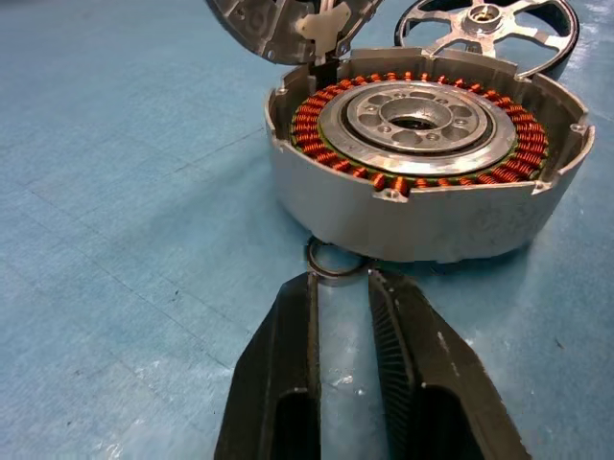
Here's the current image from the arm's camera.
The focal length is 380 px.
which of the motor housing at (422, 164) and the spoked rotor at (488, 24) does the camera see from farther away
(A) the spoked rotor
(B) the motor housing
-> (A)
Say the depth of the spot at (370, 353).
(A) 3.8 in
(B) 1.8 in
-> (A)
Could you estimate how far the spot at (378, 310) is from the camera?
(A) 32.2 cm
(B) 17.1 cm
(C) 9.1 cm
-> (C)
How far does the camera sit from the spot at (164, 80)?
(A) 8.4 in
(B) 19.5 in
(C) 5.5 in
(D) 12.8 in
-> (A)
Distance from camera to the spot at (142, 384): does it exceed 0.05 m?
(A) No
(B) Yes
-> (B)
